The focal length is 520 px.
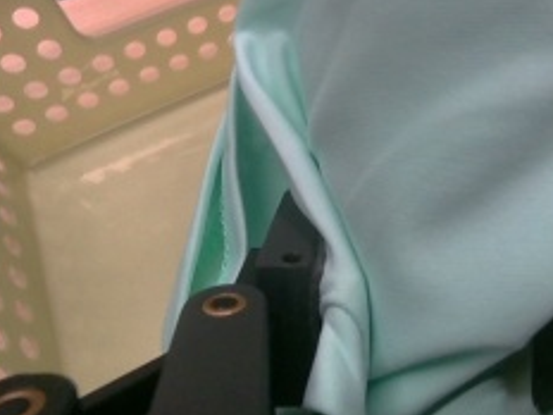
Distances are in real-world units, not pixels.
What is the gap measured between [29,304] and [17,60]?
99mm

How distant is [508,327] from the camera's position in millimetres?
72

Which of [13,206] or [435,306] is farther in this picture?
[13,206]

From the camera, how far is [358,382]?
76 mm

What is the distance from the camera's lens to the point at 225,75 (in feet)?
0.88

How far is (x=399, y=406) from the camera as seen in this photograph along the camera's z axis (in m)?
0.08

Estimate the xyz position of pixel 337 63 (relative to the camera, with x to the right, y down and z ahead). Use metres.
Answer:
(0.010, -0.023, 0.083)

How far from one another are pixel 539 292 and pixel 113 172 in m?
0.22

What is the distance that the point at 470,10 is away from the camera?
2.55 inches

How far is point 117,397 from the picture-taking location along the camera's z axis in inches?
2.77

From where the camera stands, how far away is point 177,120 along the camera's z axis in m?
0.27

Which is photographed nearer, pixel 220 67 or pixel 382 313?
pixel 382 313

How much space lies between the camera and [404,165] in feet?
0.25

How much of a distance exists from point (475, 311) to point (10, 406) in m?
0.06

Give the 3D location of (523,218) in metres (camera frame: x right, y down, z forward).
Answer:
(0.035, 0.002, 0.069)

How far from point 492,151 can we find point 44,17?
207mm

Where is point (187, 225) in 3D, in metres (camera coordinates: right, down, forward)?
(-0.039, 0.008, 0.241)

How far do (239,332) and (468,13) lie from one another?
5.1 cm

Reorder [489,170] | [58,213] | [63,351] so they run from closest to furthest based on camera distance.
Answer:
[489,170], [63,351], [58,213]

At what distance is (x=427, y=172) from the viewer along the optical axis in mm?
73

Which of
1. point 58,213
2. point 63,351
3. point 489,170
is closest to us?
point 489,170

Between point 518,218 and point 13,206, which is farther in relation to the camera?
point 13,206

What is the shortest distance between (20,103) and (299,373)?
212 millimetres
